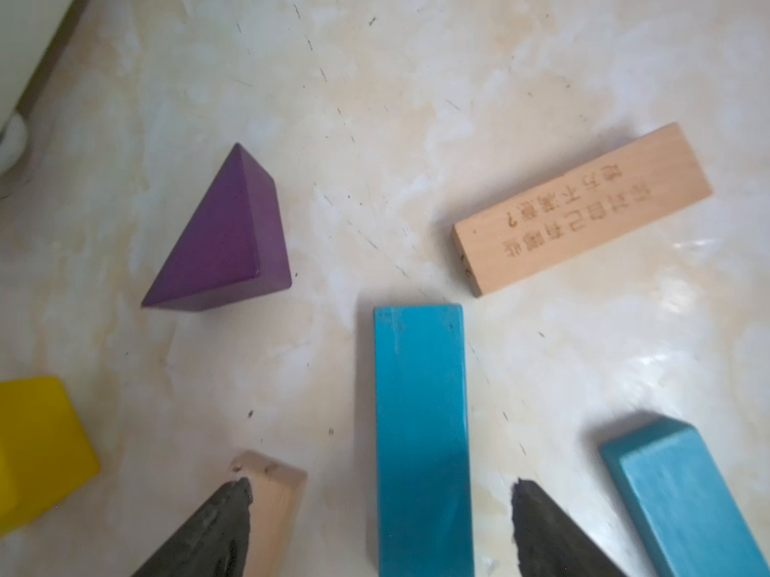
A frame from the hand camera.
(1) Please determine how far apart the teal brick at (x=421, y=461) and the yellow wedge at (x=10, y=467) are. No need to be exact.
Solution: 13 centimetres.
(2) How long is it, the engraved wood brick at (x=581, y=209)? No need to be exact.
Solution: 8 centimetres.
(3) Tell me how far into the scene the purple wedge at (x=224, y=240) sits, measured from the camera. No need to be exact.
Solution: 11 centimetres.
